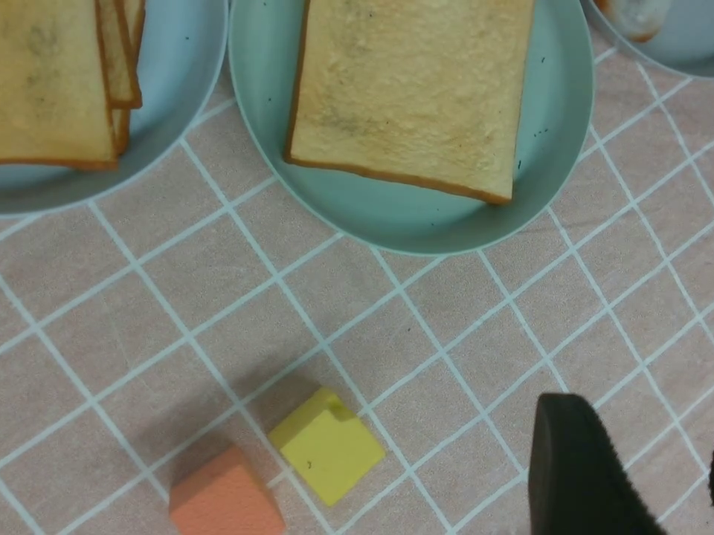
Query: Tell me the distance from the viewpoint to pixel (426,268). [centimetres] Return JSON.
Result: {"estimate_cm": 34.4}
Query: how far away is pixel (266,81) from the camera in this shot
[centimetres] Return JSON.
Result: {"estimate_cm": 32.5}
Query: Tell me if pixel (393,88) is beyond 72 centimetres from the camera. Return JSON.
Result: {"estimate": false}
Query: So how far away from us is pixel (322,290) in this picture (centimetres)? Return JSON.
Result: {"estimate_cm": 33.0}
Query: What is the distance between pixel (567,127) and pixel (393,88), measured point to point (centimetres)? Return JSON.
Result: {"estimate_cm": 10.1}
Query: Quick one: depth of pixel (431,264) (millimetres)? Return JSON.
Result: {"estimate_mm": 345}
